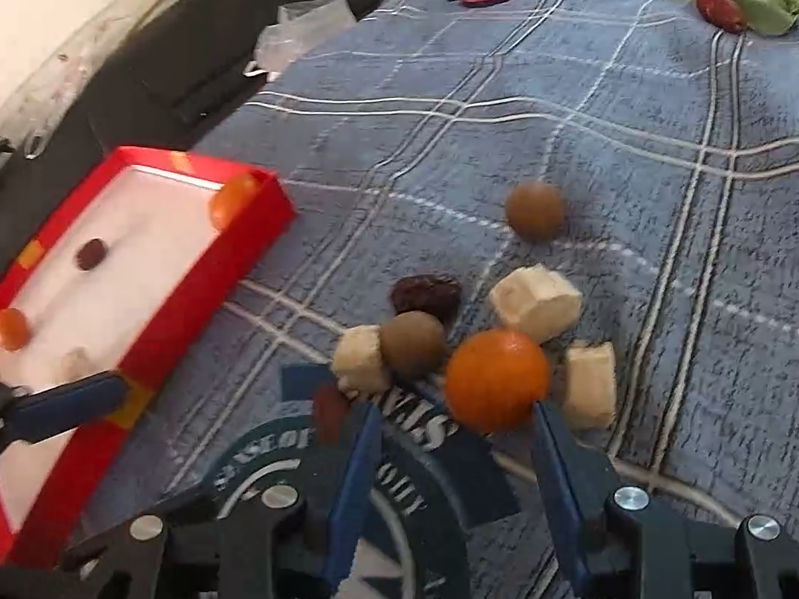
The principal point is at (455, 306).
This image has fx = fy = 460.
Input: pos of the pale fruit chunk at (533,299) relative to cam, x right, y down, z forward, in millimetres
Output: (24, 0, 133)
